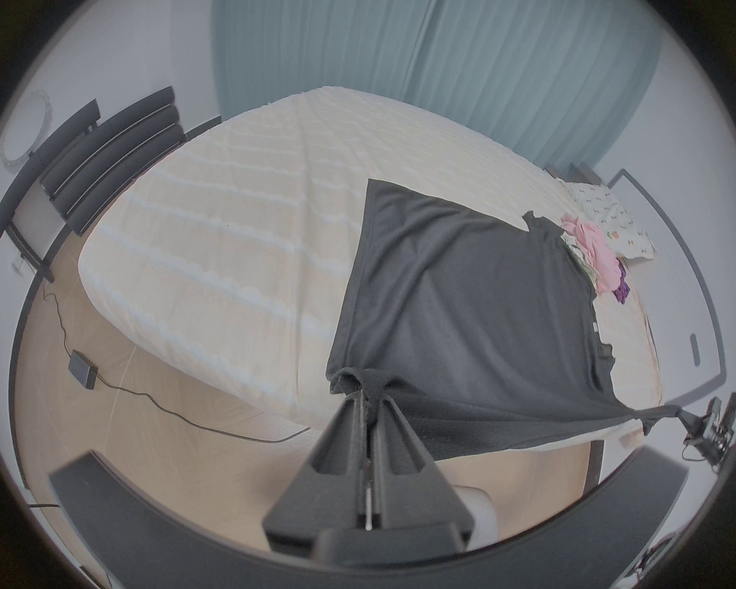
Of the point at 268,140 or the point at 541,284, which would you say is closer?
the point at 541,284

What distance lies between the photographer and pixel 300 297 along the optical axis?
202 mm

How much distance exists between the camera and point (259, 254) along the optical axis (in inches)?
8.46

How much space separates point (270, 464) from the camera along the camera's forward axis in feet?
1.307

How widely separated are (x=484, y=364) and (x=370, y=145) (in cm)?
50.2

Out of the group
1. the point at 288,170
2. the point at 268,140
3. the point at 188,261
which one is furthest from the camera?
the point at 268,140

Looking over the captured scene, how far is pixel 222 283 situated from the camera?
189 mm

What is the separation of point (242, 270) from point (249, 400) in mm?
140

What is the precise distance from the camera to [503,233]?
345 millimetres

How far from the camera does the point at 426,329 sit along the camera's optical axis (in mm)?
208

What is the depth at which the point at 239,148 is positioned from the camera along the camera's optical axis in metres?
0.329

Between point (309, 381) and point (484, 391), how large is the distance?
0.189 m

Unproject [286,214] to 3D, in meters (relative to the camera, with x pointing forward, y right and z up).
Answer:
(0.254, -0.112, 0.111)

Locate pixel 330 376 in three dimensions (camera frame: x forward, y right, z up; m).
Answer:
(0.175, -0.034, -0.076)

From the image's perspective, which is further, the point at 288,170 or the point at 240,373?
the point at 288,170

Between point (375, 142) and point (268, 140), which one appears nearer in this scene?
point (268, 140)

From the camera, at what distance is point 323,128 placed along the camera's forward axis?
433mm

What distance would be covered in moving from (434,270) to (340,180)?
0.222m

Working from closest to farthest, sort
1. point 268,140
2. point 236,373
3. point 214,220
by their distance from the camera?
point 236,373, point 214,220, point 268,140

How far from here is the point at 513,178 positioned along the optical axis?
0.567 metres

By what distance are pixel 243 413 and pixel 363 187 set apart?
0.636 meters

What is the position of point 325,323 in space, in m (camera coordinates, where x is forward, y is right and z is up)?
(0.195, -0.041, -0.029)

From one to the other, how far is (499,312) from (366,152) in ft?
1.354
